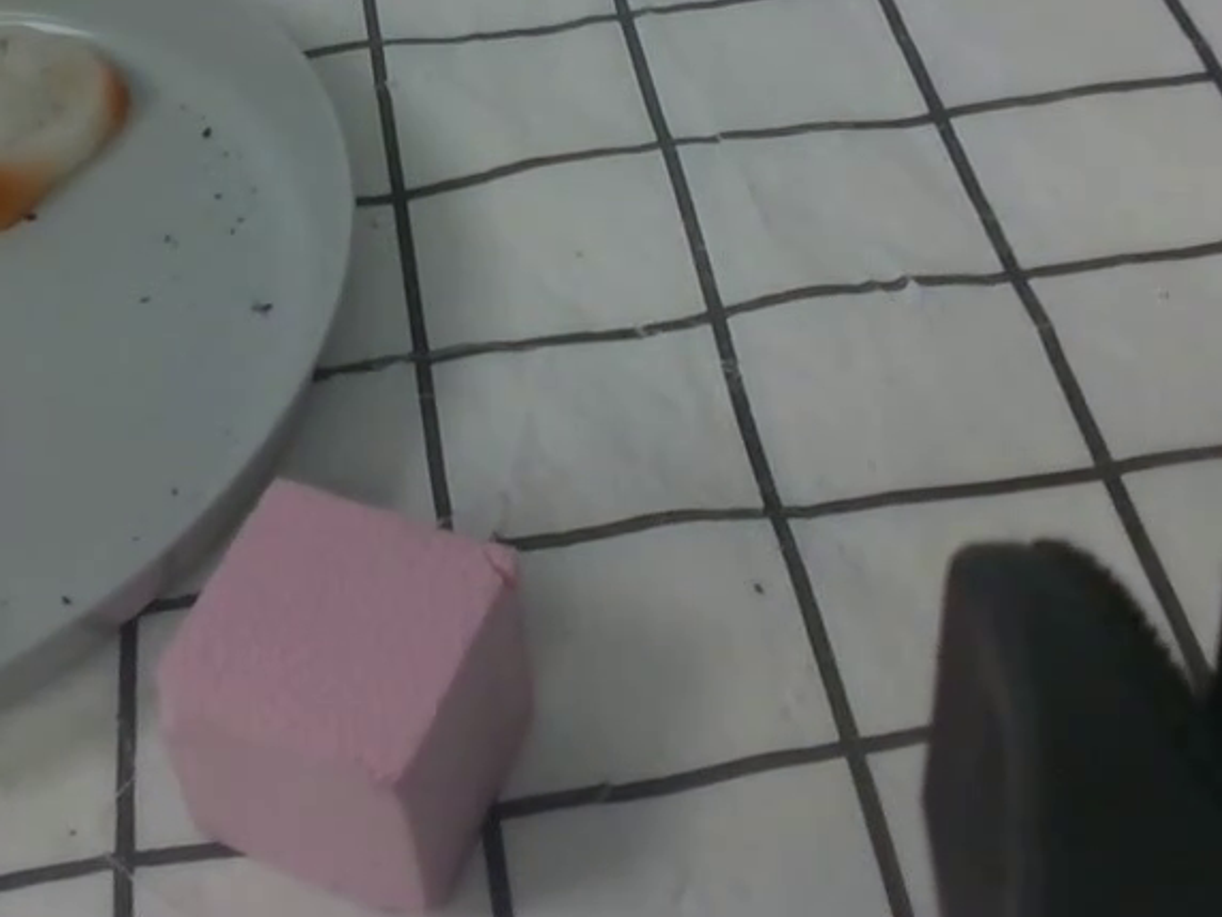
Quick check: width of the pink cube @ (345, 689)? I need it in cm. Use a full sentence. The pink cube @ (345, 689) is approximately 4.8 cm in width.
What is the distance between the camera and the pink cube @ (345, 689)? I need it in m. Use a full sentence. Along the camera's viewing axis, the pink cube @ (345, 689) is 0.228 m out.
